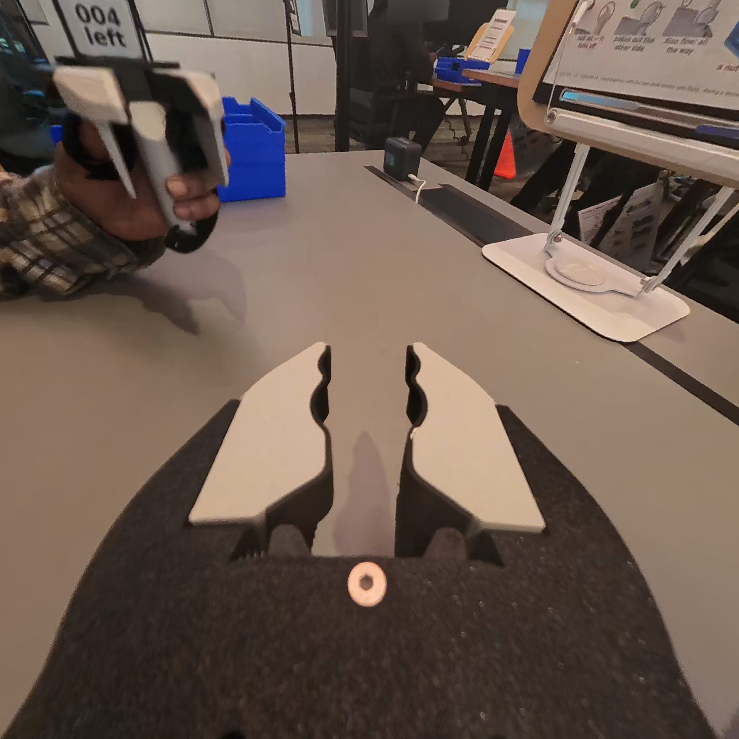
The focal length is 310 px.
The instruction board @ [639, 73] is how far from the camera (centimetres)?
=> About 27.8 centimetres.
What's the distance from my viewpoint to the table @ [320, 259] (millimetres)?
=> Roughly 400 millimetres from the viewpoint.
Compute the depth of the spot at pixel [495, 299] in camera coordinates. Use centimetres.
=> The camera is 36.9 centimetres from the spot at pixel [495, 299].
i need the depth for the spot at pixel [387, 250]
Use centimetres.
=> Approximately 43.1 centimetres.
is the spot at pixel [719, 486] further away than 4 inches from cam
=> yes
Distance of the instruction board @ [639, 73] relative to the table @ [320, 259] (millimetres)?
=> I'd say 352 millimetres.
